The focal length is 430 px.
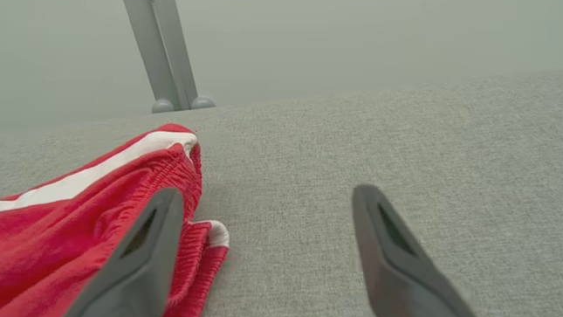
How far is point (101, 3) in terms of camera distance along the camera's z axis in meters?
0.623

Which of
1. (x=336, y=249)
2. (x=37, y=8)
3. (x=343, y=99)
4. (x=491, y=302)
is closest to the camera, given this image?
(x=491, y=302)

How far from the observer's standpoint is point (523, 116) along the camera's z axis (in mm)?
330

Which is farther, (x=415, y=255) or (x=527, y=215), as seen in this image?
(x=527, y=215)

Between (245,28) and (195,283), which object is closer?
(195,283)

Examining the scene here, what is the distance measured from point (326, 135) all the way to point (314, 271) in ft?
0.444

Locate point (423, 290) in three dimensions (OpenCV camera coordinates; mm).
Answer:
(26, 24, 79)

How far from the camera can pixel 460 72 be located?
68.1 centimetres

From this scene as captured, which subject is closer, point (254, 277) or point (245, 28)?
point (254, 277)

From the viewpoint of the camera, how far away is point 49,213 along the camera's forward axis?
214 mm

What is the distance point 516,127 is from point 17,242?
0.325 metres

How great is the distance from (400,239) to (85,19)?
0.670m

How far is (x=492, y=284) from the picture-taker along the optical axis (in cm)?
20.7

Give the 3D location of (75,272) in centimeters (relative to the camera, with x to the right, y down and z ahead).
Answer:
(-8.7, 4.8, 17.6)

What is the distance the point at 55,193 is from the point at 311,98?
0.800 ft

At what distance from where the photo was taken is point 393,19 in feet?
2.081

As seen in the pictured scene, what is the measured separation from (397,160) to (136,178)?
6.78 inches

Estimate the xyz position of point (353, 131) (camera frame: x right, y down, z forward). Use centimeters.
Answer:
(5.5, -2.0, 33.3)

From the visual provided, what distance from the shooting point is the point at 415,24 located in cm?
63.9

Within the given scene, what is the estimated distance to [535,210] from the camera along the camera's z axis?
0.801 ft

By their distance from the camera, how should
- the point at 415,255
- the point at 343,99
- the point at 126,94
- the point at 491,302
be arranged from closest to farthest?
1. the point at 415,255
2. the point at 491,302
3. the point at 343,99
4. the point at 126,94

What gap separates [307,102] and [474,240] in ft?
0.683

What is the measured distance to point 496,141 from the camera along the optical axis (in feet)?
0.995
